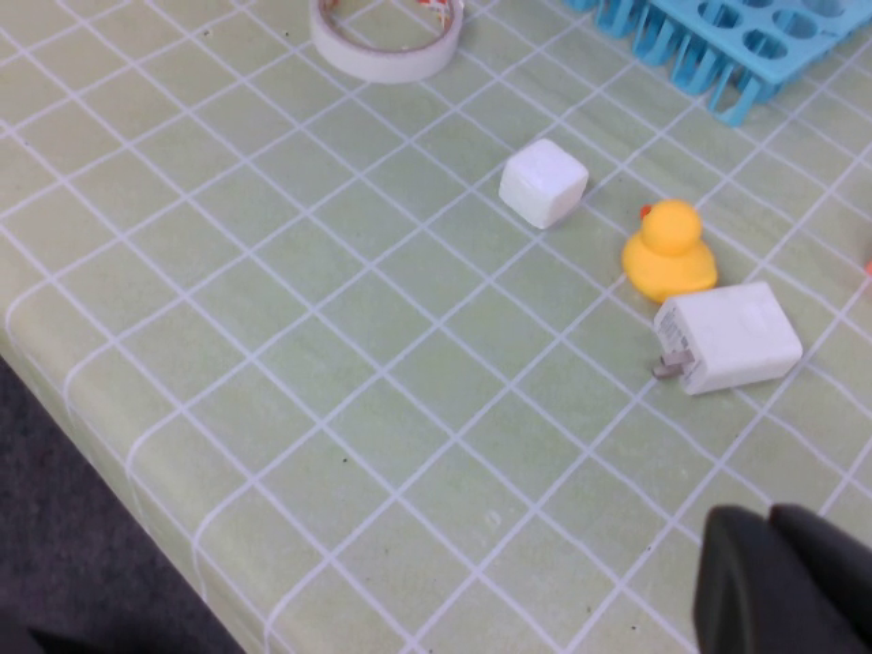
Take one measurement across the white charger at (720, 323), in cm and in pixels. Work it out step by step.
Actual span ≈ 4.9 cm
Opposite edges: (714, 289), (733, 385)
Span in the image = √((733 - 714)² + (385 - 289)²) = 98 px
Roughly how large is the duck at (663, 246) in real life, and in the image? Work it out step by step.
Actual span ≈ 4.8 cm
Opposite edges: (650, 206), (679, 294)
Span in the image = √((679 - 650)² + (294 - 206)²) = 93 px
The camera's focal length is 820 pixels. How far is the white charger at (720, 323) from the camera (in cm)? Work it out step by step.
Distance = focal length × actual span / span in the image = 820 × 4.9 / 98 = 41.0 cm
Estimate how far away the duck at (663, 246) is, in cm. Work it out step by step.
Distance = focal length × actual span / span in the image = 820 × 4.8 / 93 = 42.3 cm
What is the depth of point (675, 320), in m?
0.412
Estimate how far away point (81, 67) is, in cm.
49.2
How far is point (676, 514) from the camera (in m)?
0.382
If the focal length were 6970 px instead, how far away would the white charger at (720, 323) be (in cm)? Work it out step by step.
Distance = focal length × actual span / span in the image = 6970 × 4.9 / 98 = 348.5 cm
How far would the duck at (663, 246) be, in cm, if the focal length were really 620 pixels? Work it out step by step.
Distance = focal length × actual span / span in the image = 620 × 4.8 / 93 = 32.0 cm
